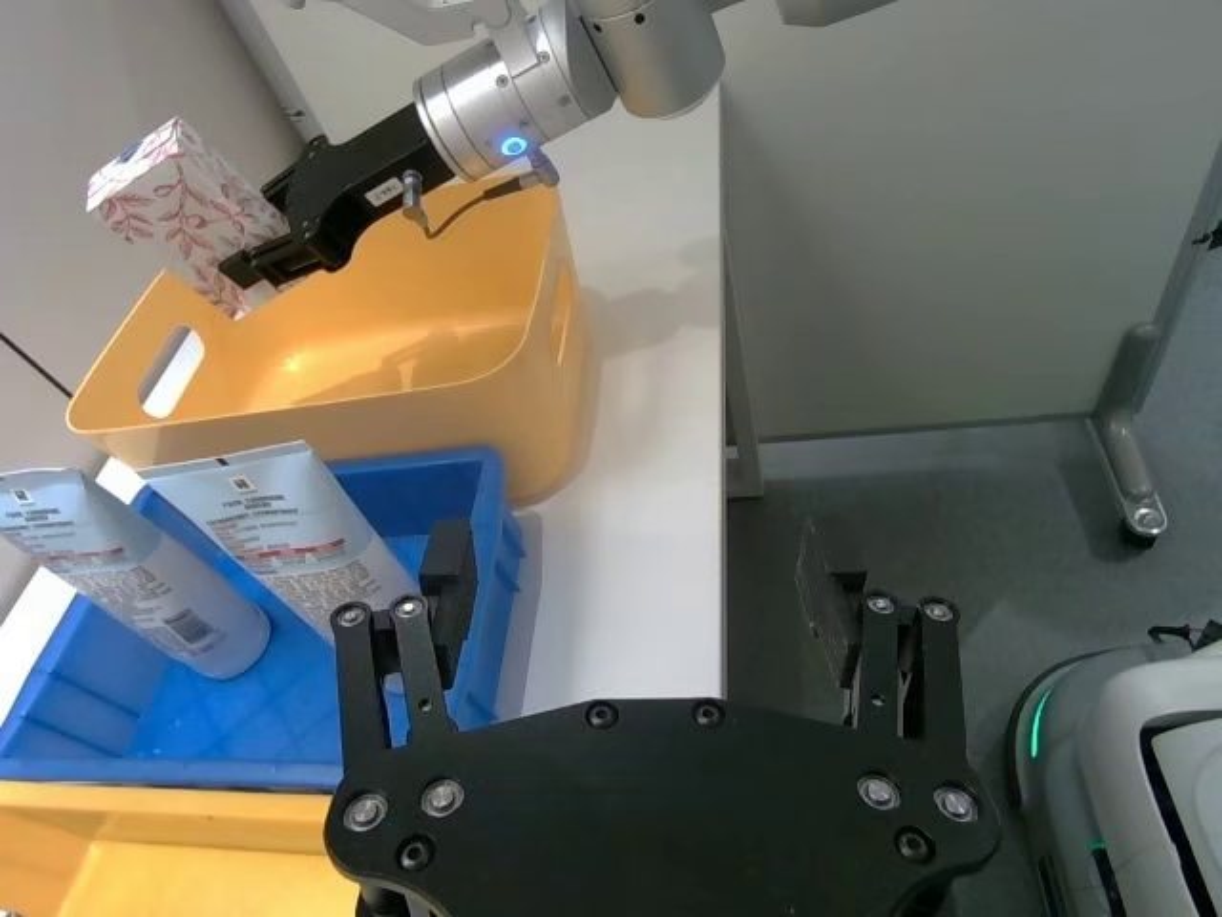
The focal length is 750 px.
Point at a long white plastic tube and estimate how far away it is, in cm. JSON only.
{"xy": [115, 572], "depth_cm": 38.4}
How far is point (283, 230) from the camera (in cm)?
41.8
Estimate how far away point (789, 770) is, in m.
0.11
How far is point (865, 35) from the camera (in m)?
0.84
